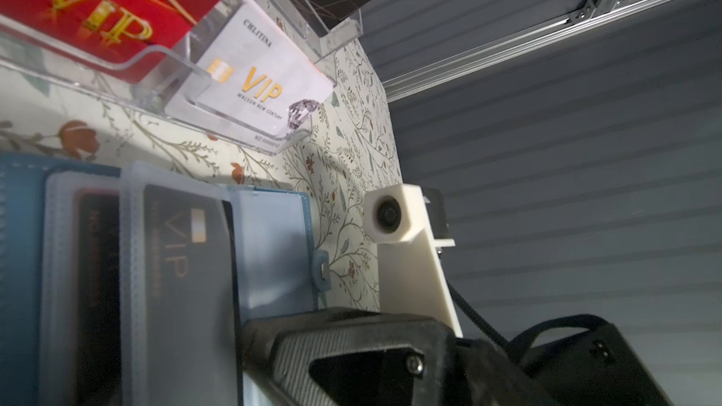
sideways + vertical offset from gripper axis to the slate-blue card holder located at (6, 271)
I need it in m. Positive means left and up.
[+0.074, +0.038]
